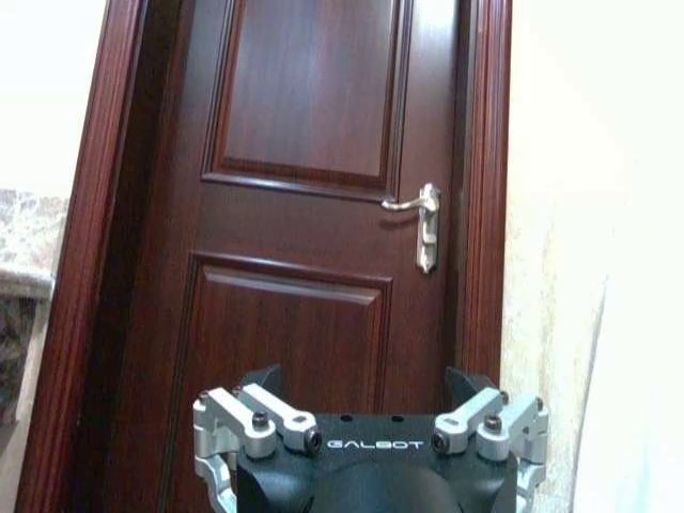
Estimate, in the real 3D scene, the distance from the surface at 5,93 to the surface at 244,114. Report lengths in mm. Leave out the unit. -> 458
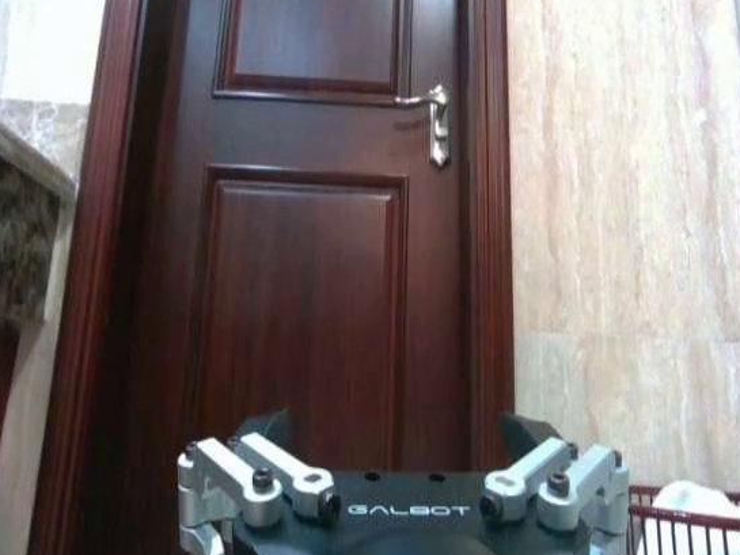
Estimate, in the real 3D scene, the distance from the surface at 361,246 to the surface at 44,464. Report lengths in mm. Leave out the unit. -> 633
